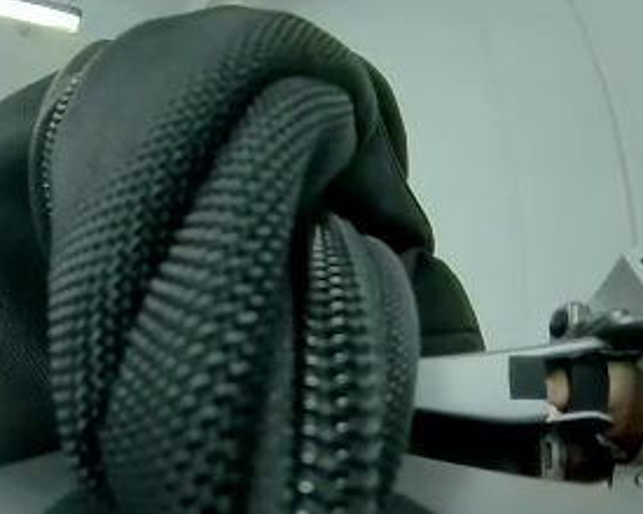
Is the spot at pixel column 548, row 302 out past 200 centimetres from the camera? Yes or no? No.
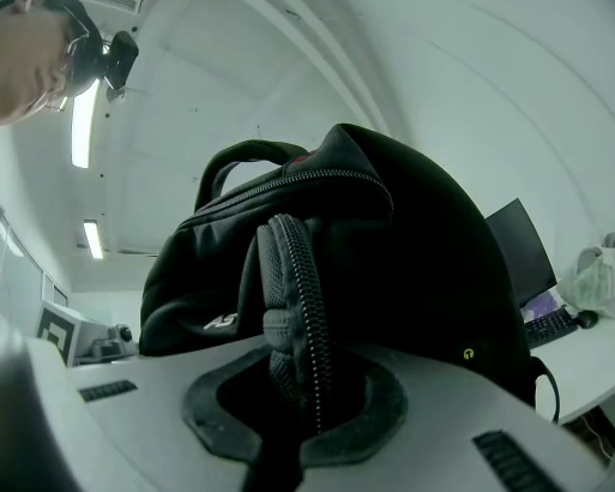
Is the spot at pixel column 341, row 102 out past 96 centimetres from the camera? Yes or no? Yes.
